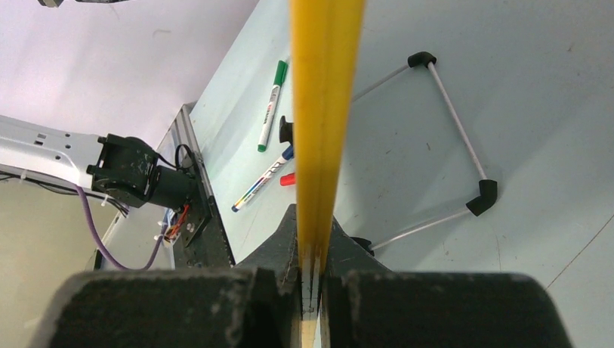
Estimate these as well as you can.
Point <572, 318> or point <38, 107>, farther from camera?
Point <38, 107>, by depth.
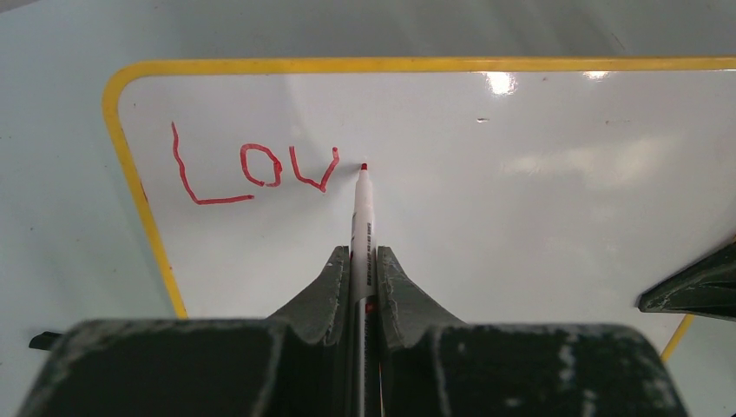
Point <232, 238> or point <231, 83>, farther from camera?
Point <232, 238>, by depth.
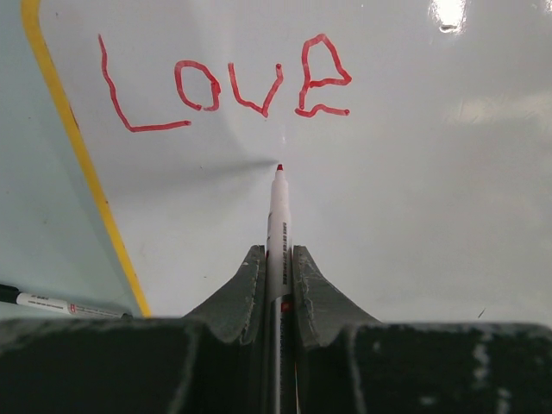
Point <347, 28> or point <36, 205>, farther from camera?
Point <36, 205>, by depth.
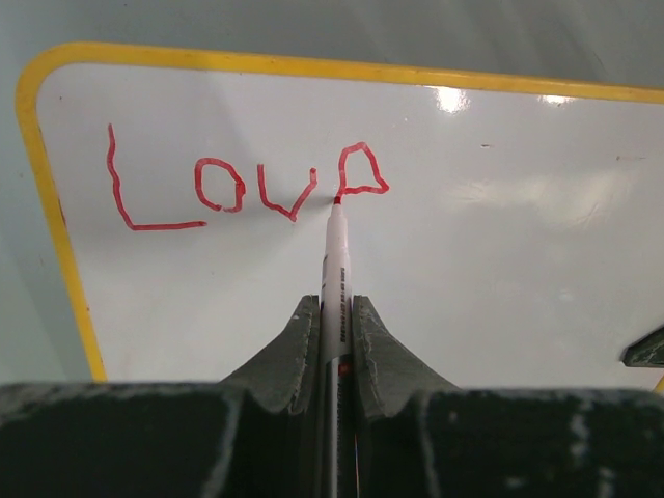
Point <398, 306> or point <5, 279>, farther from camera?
Point <5, 279>, by depth.
